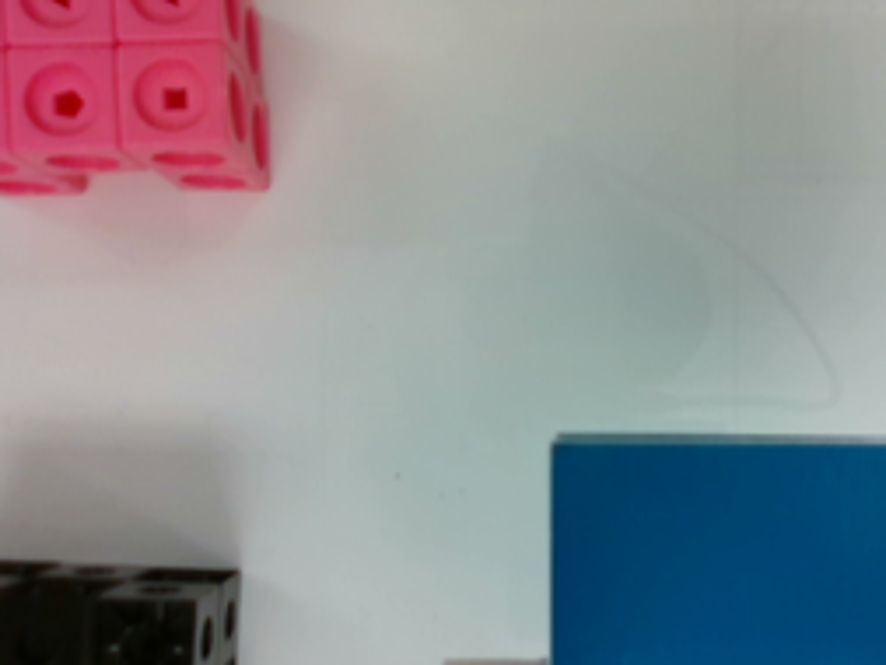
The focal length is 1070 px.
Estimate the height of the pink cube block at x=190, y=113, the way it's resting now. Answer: 1.5 inches
